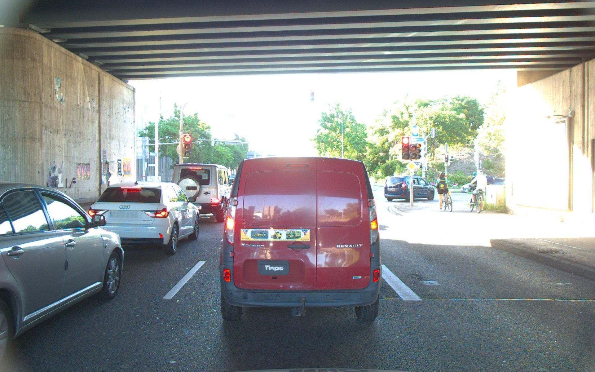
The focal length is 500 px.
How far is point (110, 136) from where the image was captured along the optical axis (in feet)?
56.6

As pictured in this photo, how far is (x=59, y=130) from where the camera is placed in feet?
44.2

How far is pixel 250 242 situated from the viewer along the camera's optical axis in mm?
5047

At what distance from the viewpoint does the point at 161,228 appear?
9706 mm

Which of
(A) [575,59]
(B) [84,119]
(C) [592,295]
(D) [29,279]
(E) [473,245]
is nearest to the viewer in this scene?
(D) [29,279]

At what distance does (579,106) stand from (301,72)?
9408mm

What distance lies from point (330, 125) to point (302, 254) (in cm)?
6880

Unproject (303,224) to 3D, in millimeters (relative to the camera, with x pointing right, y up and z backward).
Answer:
(13, -404, -5073)

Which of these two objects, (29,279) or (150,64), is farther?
(150,64)

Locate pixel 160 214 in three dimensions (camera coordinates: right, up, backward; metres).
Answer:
(-2.75, -0.58, -9.71)

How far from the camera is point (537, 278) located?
808 centimetres

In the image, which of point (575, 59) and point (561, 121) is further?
point (575, 59)

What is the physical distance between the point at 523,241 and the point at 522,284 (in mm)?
4457

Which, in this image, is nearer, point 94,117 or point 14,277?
point 14,277

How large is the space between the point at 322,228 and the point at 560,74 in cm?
1408

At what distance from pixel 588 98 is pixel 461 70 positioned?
4.78 metres

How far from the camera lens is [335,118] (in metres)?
73.8

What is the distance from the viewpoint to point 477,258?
33.1 feet

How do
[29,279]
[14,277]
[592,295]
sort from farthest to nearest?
[592,295] > [29,279] > [14,277]

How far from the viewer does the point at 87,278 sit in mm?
5532

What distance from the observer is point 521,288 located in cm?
728

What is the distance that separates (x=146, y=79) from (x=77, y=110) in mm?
5568

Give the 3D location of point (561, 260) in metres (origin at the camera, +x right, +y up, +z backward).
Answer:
(4.78, -1.35, -9.22)
